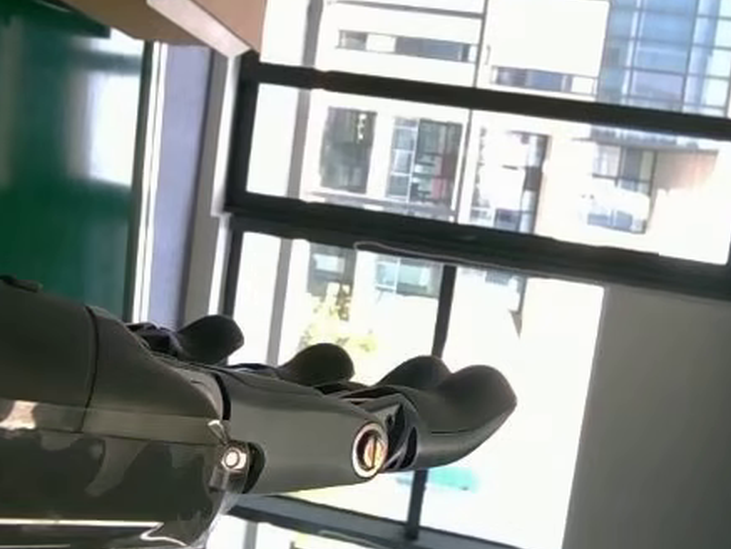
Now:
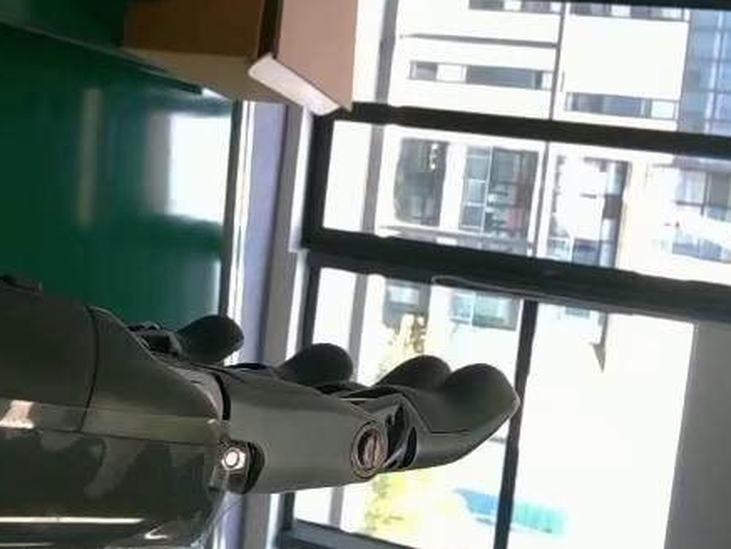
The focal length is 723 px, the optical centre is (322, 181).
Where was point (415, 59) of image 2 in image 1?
[345, 28]
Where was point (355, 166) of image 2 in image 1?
[281, 132]
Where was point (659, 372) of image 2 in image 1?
[571, 336]
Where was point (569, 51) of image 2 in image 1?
[494, 24]
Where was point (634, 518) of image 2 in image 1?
[543, 474]
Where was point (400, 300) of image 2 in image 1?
[326, 268]
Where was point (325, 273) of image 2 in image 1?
[248, 238]
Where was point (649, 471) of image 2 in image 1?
[559, 430]
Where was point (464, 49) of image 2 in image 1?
[392, 17]
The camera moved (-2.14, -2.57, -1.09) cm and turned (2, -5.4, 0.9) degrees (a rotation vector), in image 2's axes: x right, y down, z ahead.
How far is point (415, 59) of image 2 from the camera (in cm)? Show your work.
In image 1: (345, 28)
Lens distortion: small
Corrected for the turn = (345, 28) rotated by (-2, 5.4, -0.9) degrees = (411, 52)
Disparity in y = 52 - 59 = -7 px, too small to triangulate
Estimated depth ≈ 222.3 cm
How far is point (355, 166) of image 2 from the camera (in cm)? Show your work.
In image 1: (281, 132)
Lens distortion: small
Corrected for the turn = (281, 132) rotated by (-2, 5.4, -0.9) degrees = (349, 157)
Disparity in y = 157 - 166 = -9 px, too small to triangulate
Estimated depth ≈ 227.3 cm
